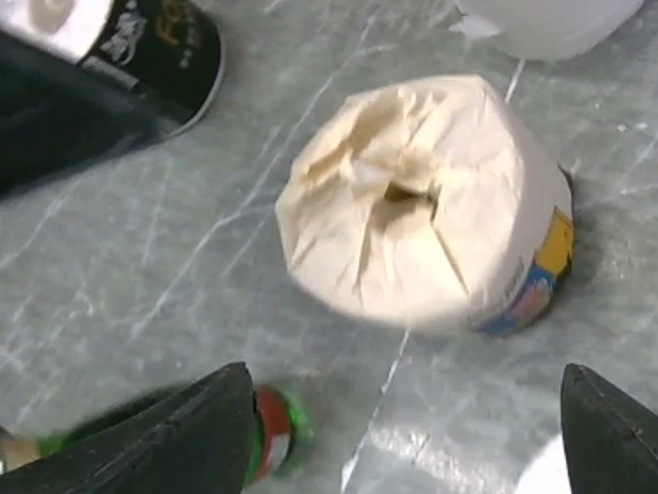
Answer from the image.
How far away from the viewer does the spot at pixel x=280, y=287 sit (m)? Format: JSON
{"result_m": 0.462}
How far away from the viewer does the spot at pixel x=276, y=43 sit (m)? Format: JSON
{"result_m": 0.494}
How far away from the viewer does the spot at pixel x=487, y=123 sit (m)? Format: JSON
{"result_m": 0.285}
